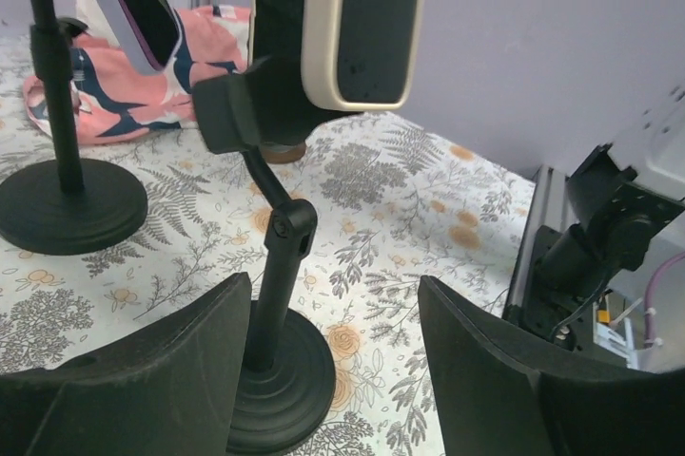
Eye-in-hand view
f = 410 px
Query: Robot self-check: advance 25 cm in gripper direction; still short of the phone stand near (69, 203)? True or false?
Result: false
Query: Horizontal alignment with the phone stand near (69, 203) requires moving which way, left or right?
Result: left
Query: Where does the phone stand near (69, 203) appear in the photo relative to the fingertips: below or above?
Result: above
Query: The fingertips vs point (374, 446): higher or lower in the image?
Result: higher
